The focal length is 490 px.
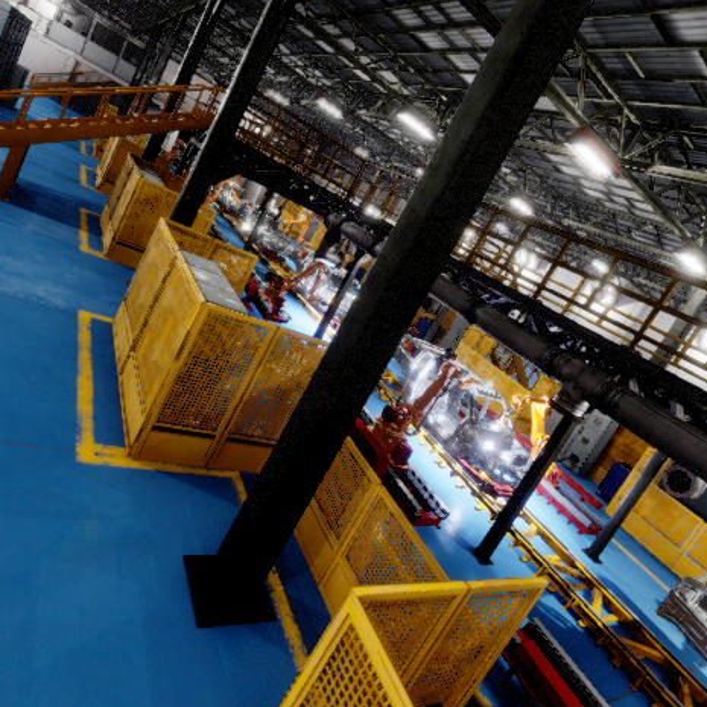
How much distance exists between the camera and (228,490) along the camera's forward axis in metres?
6.79

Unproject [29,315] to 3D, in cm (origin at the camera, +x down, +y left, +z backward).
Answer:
(-67, 529, -824)

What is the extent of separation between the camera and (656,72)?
8.75 meters

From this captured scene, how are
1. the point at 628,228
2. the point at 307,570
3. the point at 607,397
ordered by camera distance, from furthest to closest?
the point at 628,228, the point at 607,397, the point at 307,570

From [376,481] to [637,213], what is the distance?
17703 millimetres

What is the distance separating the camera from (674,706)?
6.99 meters

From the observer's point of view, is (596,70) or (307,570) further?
(596,70)

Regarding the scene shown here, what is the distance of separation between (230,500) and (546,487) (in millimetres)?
8841

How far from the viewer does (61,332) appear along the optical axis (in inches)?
325

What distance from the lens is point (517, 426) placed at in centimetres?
1727

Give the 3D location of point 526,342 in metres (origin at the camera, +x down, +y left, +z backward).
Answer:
(-0.20, -2.88, -7.93)

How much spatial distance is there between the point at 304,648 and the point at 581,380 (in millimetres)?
4965

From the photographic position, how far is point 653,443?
6.22 metres

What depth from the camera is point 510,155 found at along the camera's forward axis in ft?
62.2

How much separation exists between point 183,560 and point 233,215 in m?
26.4

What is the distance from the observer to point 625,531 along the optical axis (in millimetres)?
13430

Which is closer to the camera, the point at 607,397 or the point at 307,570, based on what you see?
the point at 307,570

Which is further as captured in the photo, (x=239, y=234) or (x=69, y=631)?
(x=239, y=234)

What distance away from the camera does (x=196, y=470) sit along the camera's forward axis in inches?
269

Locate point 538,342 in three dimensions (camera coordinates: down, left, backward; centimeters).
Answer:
(-20, -304, -780)

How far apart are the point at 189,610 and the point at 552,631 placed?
5519 millimetres

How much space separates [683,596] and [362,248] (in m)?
9.49

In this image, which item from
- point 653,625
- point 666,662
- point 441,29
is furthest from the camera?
point 441,29
